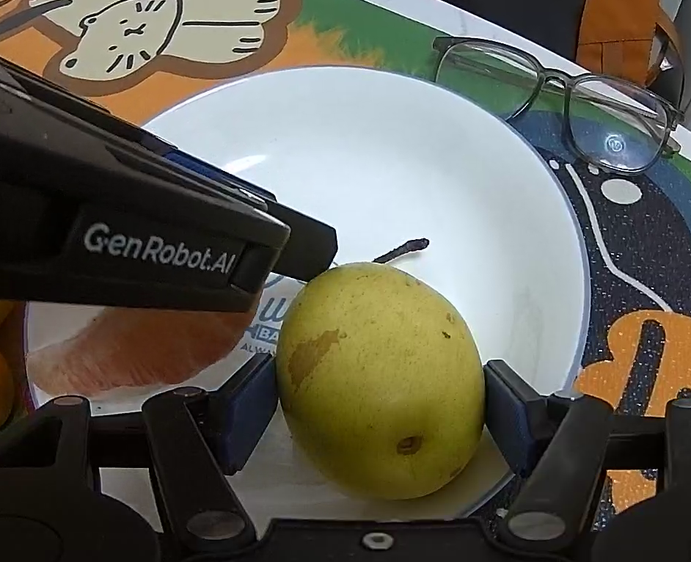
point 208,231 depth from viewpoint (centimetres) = 8.1
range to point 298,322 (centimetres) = 13.5
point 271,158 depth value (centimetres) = 24.1
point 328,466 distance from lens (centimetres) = 12.6
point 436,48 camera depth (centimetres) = 27.8
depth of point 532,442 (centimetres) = 9.4
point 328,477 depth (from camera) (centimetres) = 13.0
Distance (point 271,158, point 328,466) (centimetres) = 15.5
